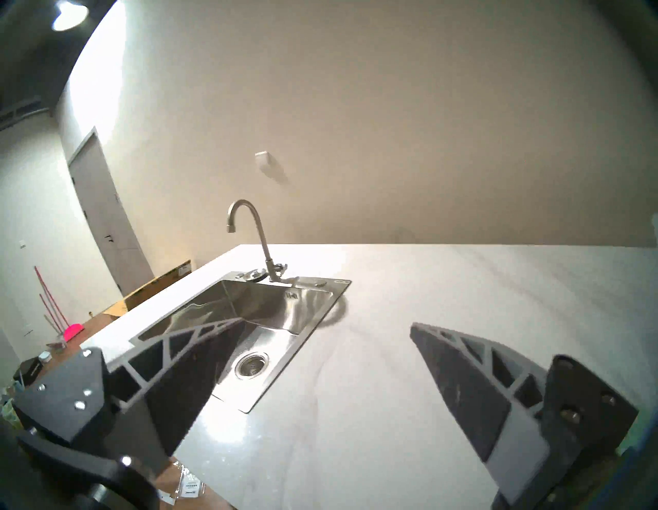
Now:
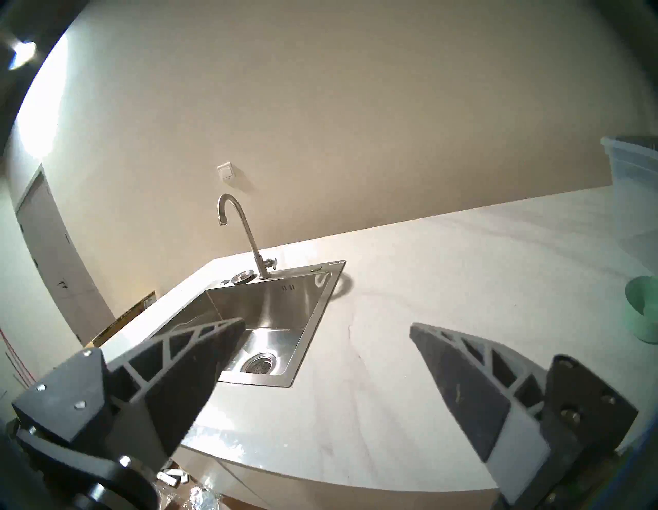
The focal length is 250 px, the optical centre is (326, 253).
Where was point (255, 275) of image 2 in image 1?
[266, 275]
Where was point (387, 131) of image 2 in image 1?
[430, 139]
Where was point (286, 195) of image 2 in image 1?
[317, 192]
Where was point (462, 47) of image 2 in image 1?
[526, 56]
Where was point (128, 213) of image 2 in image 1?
[172, 186]
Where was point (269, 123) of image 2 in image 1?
[308, 116]
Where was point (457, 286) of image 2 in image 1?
hidden
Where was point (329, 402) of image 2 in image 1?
[272, 440]
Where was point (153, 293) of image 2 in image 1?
[189, 262]
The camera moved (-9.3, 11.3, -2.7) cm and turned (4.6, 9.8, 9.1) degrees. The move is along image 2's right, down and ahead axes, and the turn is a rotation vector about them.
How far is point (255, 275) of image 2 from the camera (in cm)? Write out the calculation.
Match in image 1: (266, 275)
Lens distortion: small
Corrected for the turn = (266, 275) rotated by (-4.6, -9.8, -9.1) degrees = (224, 311)
Parallax in y = 311 − 275 = 36 px
Pixels from centre = 311 − 253 = 58 px
Depth = (focal length × move down − pixels from centre × move ahead) / parallax = (250 × 11.3 − 58 × (-2.7)) / 36 = (2825 − (-156.6)) / 36 = 2981.6 / 36 = 82.8 cm
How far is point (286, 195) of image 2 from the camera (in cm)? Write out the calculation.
Match in image 1: (317, 192)
Lens distortion: small
Corrected for the turn = (317, 192) rotated by (-4.6, -9.8, -9.1) degrees = (266, 217)
Parallax in y = 217 − 195 = 22 px
Pixels from centre = 217 − 253 = -36 px
Depth = (focal length × move down − pixels from centre × move ahead) / parallax = (250 × 11.3 − (-36) × (-2.7)) / 22 = (2825 − 97.2) / 22 = 2727.8 / 22 = 124.0 cm
